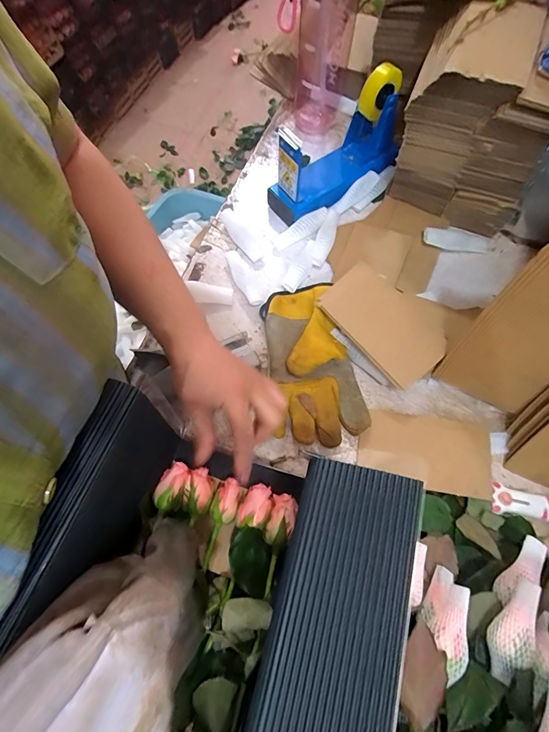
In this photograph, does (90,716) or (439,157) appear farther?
(439,157)

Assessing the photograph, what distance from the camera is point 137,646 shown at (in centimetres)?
17.1

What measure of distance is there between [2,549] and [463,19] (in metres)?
0.606

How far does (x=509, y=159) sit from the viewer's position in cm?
42.0

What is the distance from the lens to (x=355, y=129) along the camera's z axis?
1.668 ft

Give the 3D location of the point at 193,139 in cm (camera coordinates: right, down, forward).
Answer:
(-41.2, -115.3, 182.6)

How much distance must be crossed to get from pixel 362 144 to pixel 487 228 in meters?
0.215

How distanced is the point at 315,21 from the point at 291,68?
0.130 m

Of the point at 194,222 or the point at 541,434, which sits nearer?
the point at 541,434

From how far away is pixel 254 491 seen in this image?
0.340 m

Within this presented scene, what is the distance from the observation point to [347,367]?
421mm

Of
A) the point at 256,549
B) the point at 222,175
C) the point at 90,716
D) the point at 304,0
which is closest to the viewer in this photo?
the point at 90,716

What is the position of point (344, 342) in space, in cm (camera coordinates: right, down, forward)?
(8.4, -2.9, 43.4)

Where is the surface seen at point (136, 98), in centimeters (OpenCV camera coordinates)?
(-69.8, -135.3, 181.1)

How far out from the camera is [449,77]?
1.188ft

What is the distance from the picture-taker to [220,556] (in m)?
0.341

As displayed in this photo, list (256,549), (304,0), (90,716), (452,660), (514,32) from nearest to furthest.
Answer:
(90,716) < (452,660) < (256,549) < (514,32) < (304,0)

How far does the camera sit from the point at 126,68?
1.609m

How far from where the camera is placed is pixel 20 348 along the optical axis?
0.154 meters

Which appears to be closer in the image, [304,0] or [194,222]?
[304,0]

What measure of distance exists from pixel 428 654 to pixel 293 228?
1.567 ft

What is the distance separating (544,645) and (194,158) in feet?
6.651

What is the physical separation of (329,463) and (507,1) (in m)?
0.515
